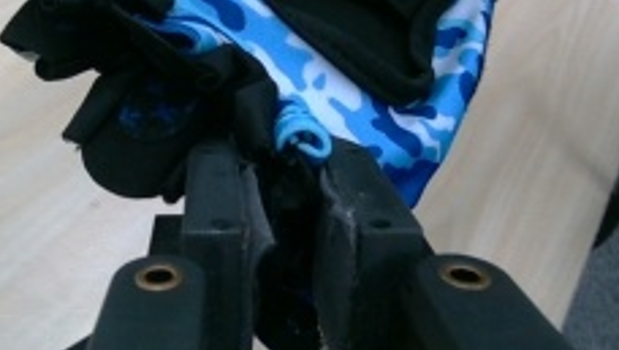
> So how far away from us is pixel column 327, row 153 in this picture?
About 3.7 in
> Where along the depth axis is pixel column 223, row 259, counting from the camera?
About 2.8 in
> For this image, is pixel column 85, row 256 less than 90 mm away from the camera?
No
